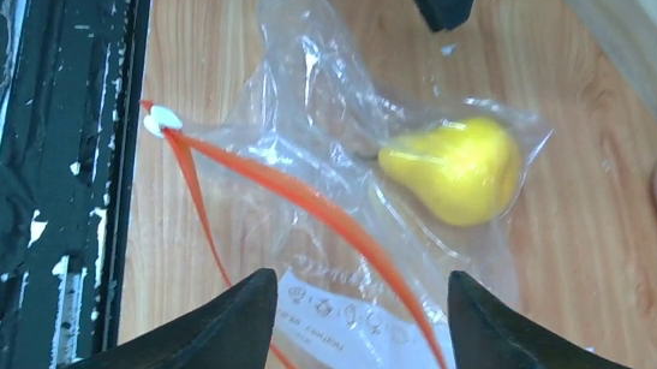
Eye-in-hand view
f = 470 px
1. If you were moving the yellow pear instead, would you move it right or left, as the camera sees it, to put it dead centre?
left
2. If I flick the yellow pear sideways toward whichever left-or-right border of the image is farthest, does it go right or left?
left
